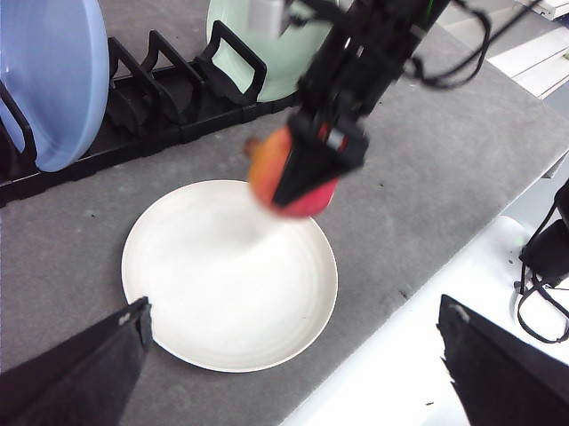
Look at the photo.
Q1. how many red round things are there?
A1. just one

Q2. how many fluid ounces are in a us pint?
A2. there are 16 us fluid ounces in a us pint.

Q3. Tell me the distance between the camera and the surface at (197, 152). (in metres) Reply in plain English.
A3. Looks like 0.490 metres.

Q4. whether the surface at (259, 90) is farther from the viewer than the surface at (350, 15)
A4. Yes.

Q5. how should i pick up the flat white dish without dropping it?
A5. grip it gently but firmly by the rim and keep it level as you lift.

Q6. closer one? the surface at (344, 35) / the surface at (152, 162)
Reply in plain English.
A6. The surface at (344, 35) is nearer.

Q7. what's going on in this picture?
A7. a black gripper is holding a round red object over a white plate on a grey surface, with a black rack holding dishes behind it.

